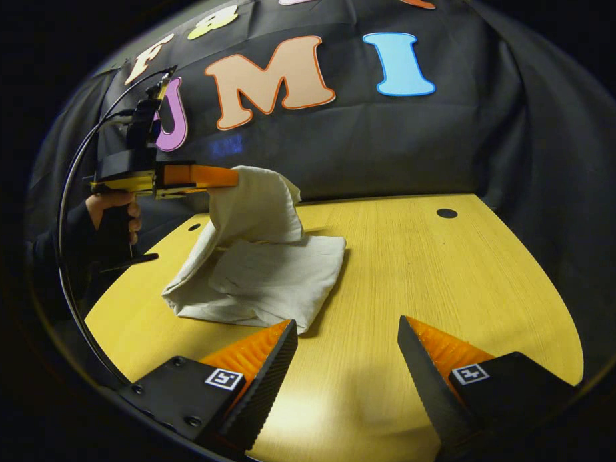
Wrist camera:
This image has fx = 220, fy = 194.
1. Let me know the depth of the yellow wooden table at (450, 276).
289 millimeters
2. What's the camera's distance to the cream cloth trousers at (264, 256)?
414 millimeters
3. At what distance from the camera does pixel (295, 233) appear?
436 millimeters
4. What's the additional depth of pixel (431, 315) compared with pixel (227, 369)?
155 millimeters
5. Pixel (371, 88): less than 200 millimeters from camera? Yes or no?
no
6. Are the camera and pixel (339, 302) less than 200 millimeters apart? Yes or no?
no
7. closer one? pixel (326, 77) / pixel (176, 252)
pixel (326, 77)
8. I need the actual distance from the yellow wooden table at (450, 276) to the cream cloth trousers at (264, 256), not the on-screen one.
344 millimeters
